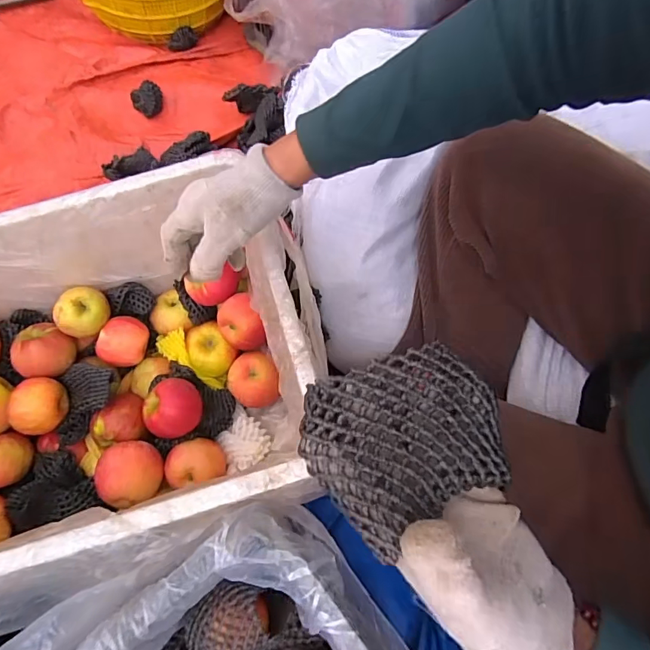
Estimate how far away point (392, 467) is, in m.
0.238
